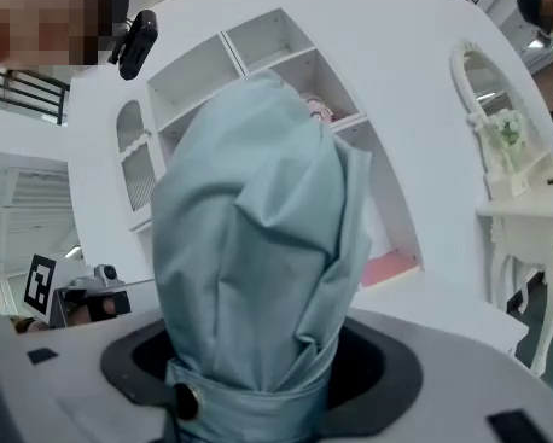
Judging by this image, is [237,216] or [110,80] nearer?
[237,216]

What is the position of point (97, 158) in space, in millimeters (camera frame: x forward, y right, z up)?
(817, -1146, 391)

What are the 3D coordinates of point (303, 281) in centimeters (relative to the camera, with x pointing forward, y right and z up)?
(6.4, 1.0, -2.2)

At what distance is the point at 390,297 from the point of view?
0.461 meters

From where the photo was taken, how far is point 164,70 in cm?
57.3

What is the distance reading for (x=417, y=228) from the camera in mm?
483

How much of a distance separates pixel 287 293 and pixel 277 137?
0.194 ft

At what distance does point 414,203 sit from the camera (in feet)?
1.870

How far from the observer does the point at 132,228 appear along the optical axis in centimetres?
62.1

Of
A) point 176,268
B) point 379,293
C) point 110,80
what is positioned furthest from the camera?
point 110,80

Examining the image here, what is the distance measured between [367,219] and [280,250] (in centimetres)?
75.3

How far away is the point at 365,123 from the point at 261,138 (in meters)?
0.580

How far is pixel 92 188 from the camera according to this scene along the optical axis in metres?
0.850

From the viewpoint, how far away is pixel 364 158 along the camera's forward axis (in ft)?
0.229

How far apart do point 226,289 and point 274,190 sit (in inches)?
1.53

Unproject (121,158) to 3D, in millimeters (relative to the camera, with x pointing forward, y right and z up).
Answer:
(609, -674, 268)

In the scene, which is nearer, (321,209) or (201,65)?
(321,209)

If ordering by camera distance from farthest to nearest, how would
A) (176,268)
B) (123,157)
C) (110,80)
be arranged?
1. (110,80)
2. (123,157)
3. (176,268)

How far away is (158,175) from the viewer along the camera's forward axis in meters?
0.582

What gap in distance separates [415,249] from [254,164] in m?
0.647

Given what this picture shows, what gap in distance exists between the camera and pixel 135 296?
118 millimetres

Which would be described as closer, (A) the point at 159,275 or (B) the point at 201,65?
(A) the point at 159,275

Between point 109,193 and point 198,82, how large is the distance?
832mm
